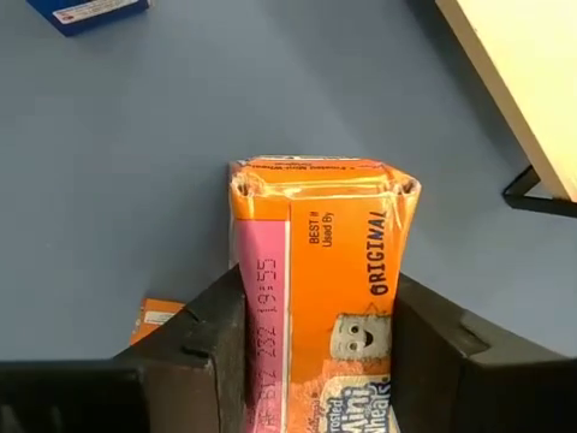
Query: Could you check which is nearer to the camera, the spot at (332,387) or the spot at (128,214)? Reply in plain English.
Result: The spot at (332,387) is nearer the lens.
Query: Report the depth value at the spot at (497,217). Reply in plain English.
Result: Estimated at 228 mm.
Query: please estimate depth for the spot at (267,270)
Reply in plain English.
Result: It's 79 mm away.
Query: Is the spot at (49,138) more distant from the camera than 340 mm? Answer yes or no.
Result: No.
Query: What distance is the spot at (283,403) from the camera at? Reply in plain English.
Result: The spot at (283,403) sits about 82 mm away.
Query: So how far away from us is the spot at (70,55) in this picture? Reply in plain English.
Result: It's about 176 mm away.
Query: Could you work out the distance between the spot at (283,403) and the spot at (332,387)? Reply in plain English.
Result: About 11 mm, straight-line.
